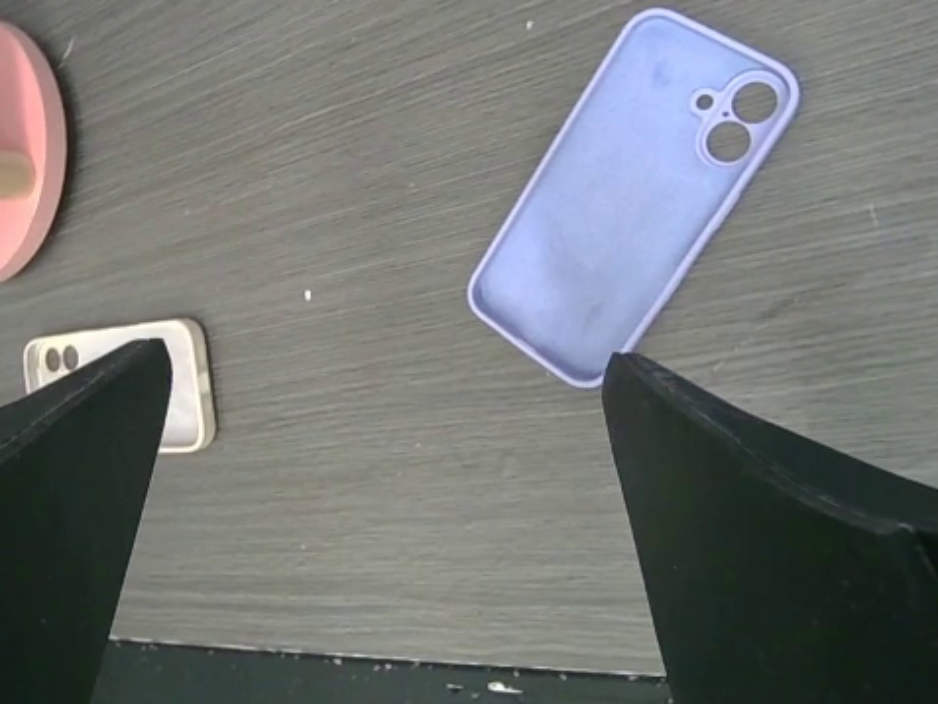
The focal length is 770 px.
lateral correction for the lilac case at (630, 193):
right
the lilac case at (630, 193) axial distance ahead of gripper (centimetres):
15.4
